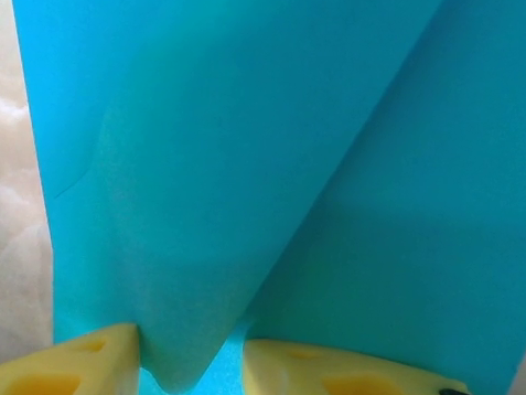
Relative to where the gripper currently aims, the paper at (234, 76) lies 4 millimetres to the right and 58 millimetres up.
